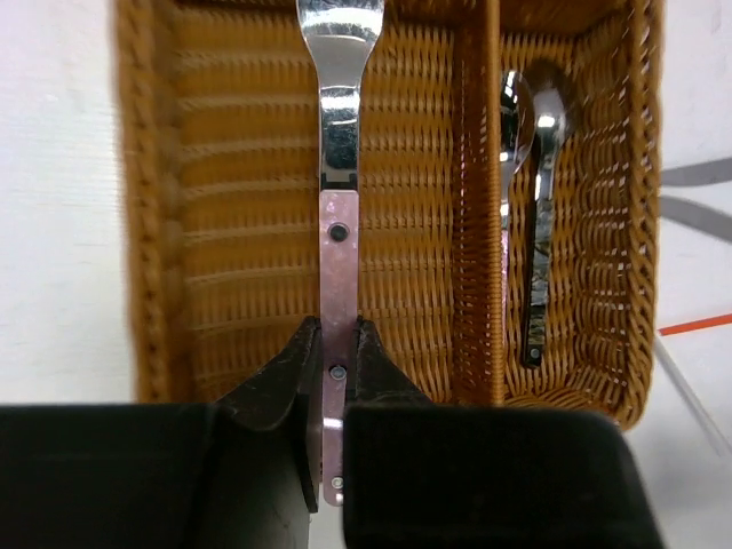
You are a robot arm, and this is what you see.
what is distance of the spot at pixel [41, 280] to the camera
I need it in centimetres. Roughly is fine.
around 26 centimetres
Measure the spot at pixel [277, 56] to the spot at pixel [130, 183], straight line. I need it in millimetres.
around 120 millimetres
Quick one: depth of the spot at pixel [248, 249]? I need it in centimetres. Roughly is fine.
around 27 centimetres
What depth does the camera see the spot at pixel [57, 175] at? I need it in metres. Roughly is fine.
around 0.25 metres
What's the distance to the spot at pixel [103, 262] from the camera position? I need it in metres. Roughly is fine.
around 0.26 metres
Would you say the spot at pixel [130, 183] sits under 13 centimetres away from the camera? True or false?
false
